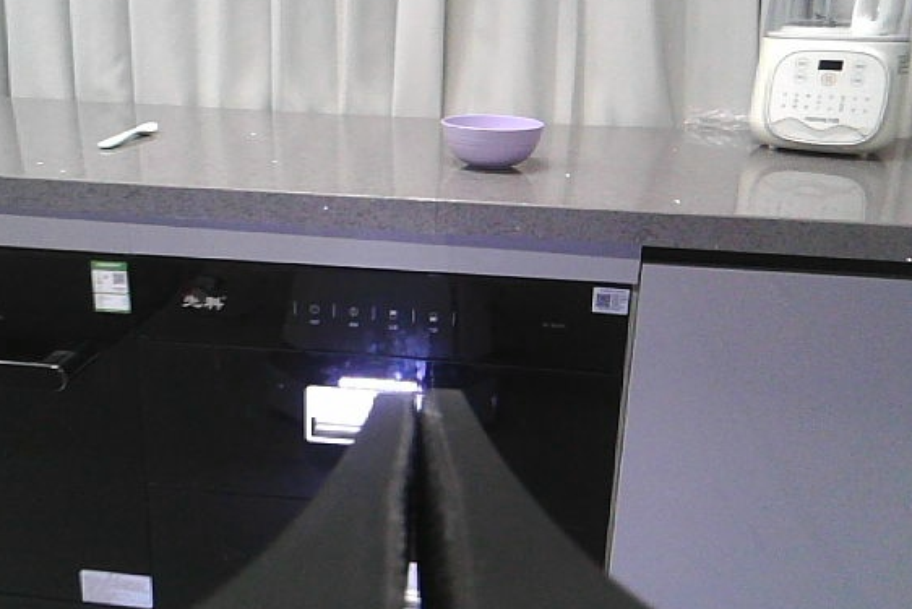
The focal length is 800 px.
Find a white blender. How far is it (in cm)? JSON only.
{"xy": [838, 15], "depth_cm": 120.0}
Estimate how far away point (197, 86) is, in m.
1.551
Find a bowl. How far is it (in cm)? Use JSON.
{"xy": [484, 140], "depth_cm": 98.5}
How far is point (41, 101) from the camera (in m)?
1.529
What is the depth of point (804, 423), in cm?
90.2
